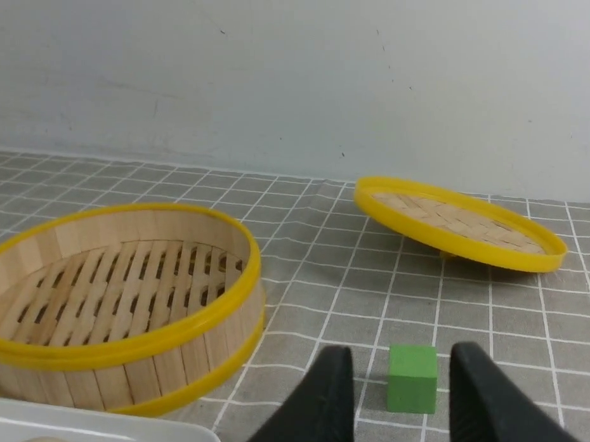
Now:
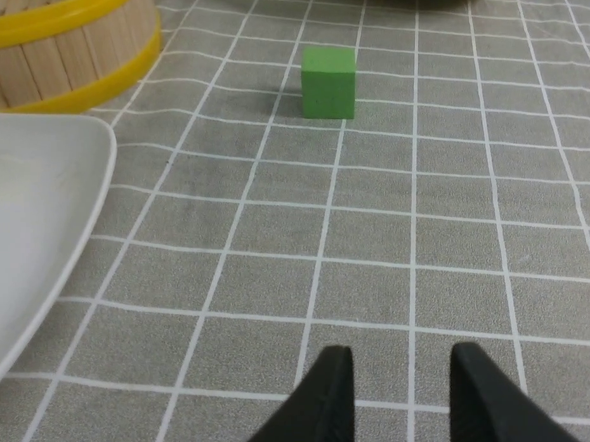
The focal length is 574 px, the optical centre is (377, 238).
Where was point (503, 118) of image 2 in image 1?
[579, 417]
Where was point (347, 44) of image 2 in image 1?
[427, 322]
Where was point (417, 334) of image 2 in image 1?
out of view
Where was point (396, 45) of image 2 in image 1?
[471, 323]
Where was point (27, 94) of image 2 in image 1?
[151, 392]
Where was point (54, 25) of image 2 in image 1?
[182, 337]
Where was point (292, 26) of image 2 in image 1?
[378, 300]
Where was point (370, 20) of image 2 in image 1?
[447, 293]
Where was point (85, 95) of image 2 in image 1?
[198, 386]
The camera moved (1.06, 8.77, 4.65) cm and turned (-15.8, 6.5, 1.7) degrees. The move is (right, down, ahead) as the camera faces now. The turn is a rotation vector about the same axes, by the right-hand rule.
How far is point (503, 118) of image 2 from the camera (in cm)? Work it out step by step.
Same point in image 1: (579, 417)
Lens distortion: small
Corrected for the turn = (579, 417) rotated by (15.8, -6.5, -1.7) degrees = (504, 246)
Disparity in y = 246 - 118 = 128 px
Pixels from centre = 246 - 238 = 8 px
Depth = (focal length · move down - pixels from centre · move ahead) / disparity = (574 · 8.77 - 8 · 4.65) / 128 = (5033.98 - 37.2) / 128 = 4996.78 / 128 = 39.0 cm
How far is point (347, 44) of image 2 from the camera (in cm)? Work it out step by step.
Same point in image 1: (427, 322)
Lens distortion: small
Corrected for the turn = (427, 322) rotated by (15.8, -6.5, -1.7) degrees = (361, 162)
Disparity in y = 162 - 44 = 118 px
Pixels from centre = 162 - 238 = -76 px
Depth = (focal length · move down - pixels from centre · move ahead) / disparity = (574 · 8.77 - (-76) · 4.65) / 118 = (5033.98 - (-353.4)) / 118 = 5387.38 / 118 = 45.7 cm
